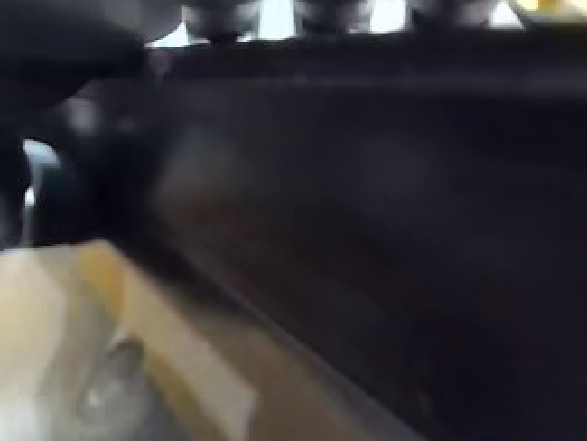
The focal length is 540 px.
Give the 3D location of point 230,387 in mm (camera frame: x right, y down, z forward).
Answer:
(-9, 23, 76)

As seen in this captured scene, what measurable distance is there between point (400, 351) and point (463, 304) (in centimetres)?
1.0

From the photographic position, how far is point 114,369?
83 millimetres

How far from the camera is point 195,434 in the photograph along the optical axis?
0.240 ft

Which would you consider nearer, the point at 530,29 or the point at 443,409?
the point at 530,29

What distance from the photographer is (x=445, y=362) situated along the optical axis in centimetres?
7.1

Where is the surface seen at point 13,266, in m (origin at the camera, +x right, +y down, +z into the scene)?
(-0.057, 0.009, 0.105)

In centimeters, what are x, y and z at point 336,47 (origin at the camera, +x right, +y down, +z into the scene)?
(0.5, -1.9, 6.0)

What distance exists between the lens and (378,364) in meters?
0.074

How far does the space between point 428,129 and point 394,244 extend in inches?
0.72

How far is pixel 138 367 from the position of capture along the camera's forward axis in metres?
0.082

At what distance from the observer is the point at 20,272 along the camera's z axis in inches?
4.06

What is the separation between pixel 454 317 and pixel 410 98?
30 millimetres

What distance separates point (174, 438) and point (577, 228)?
5.5 cm

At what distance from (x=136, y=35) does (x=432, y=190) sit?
4.2cm

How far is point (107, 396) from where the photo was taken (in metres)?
0.081

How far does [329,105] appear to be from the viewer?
65mm

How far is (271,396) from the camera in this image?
0.074 metres
